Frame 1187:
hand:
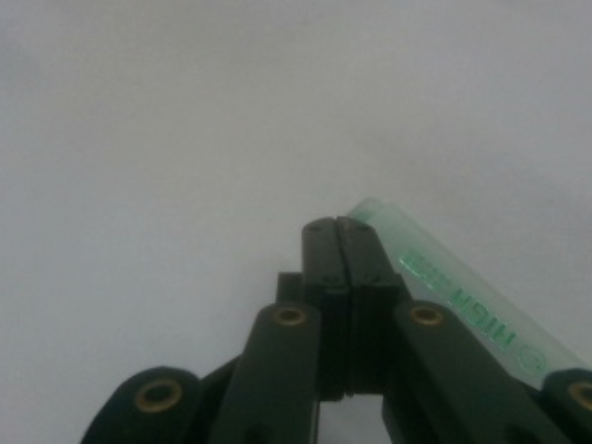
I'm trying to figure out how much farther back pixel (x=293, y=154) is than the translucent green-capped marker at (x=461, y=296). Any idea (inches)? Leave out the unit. 2
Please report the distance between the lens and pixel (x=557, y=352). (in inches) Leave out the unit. 4
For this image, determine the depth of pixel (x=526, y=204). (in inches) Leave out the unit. 6
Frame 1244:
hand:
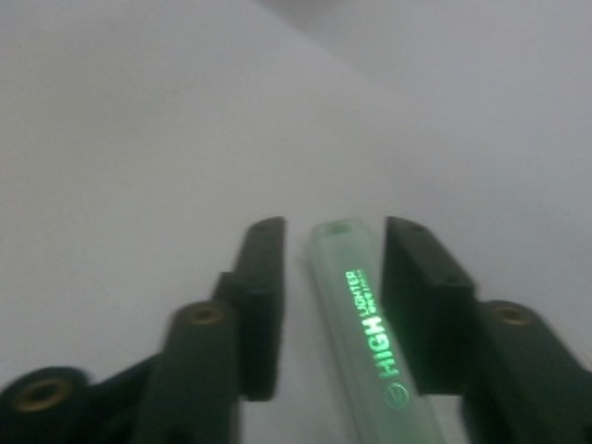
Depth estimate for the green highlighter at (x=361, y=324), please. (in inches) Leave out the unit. 5
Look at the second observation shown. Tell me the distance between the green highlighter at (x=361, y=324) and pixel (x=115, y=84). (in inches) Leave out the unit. 7
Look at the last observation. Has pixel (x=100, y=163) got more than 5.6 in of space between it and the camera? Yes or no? yes
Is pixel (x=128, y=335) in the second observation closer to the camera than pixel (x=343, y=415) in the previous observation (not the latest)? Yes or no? no
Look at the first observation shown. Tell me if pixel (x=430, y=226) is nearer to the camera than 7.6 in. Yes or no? yes
